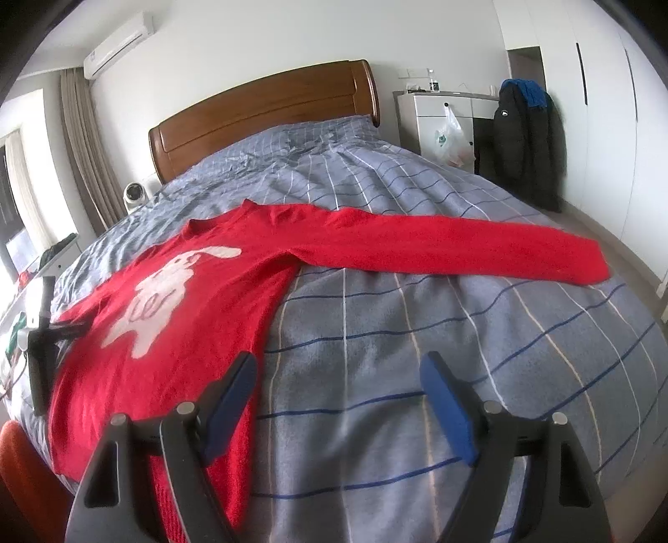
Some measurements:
### Report the depth value at pixel (519,156).
Approximately 44.2 inches

### Checking: how far is pixel (222,147) from pixel (140,176)?
Approximately 38.4 inches

### At what distance from the camera does pixel (317,208) appear?
Approximately 14.8 inches

### Depth estimate for pixel (140,176), please.
Approximately 64.5 inches

